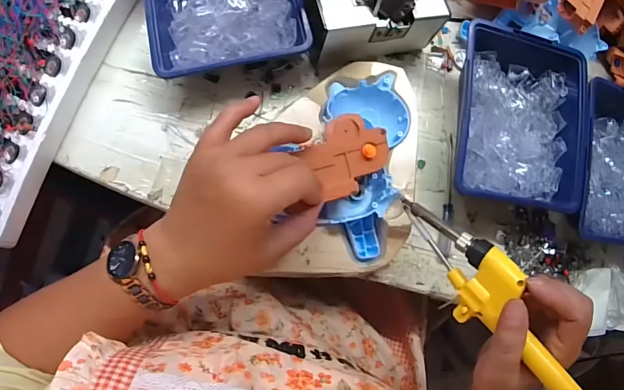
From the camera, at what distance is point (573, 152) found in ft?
1.22

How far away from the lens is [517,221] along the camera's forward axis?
41.1 centimetres

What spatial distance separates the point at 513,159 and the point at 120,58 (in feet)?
1.34

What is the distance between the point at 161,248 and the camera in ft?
0.87

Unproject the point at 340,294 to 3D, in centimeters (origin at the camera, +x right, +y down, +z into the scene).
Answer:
(3.2, 10.9, 45.8)

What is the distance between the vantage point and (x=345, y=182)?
32.5cm

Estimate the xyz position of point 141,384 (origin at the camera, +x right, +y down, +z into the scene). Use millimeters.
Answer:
(-92, 111, 212)

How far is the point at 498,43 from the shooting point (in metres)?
0.38

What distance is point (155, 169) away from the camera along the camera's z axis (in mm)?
378

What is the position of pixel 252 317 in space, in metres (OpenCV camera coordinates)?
(-0.048, 0.105, 0.352)

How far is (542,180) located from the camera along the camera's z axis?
38.1cm

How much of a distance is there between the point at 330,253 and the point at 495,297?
145 millimetres

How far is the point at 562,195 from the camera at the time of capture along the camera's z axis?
1.225ft

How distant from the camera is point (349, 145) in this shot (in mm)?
325

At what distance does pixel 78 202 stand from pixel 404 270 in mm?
1044
